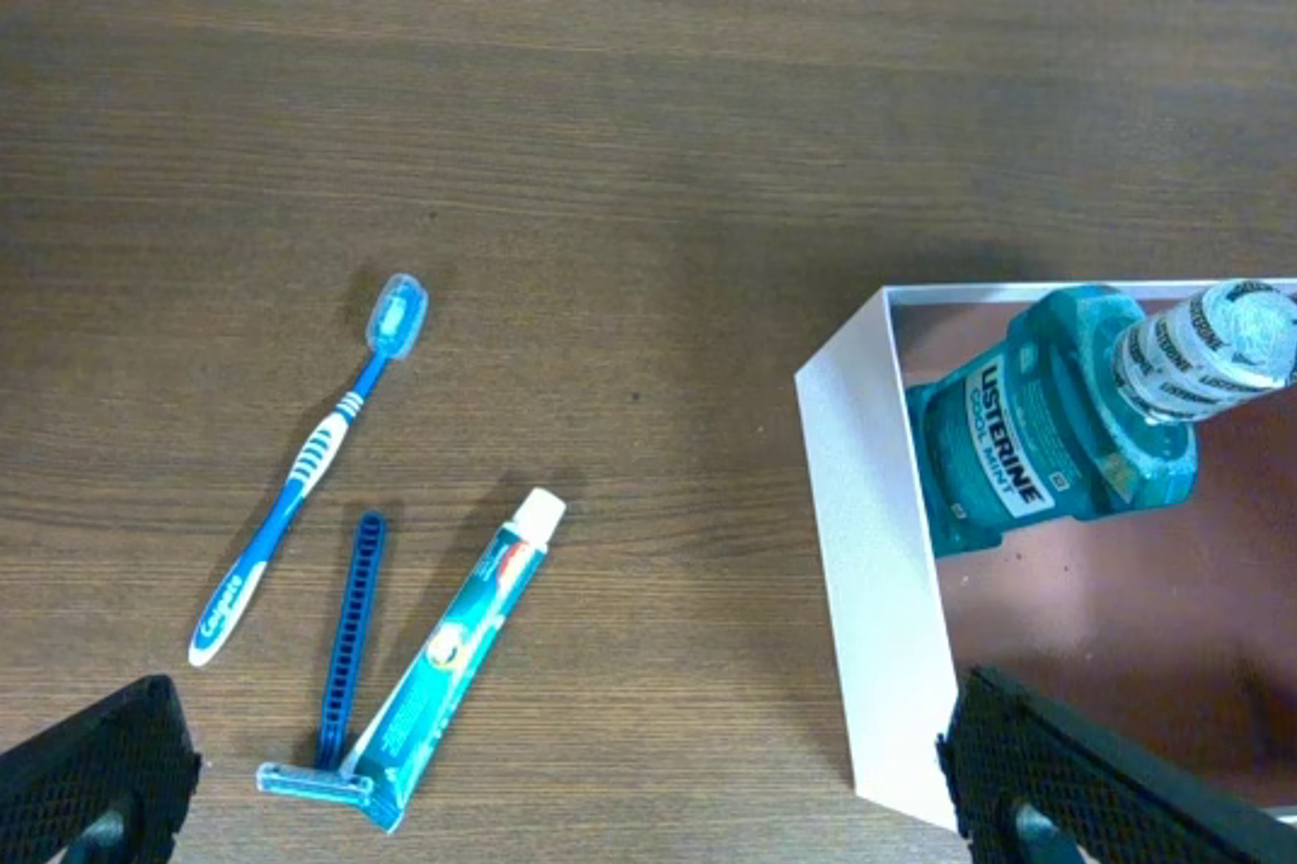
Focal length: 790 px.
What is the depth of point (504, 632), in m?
0.335
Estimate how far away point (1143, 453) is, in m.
0.234
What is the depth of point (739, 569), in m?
0.351
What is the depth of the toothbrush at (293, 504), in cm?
33.2
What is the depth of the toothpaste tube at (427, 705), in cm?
30.2
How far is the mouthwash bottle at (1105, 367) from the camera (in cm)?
24.7
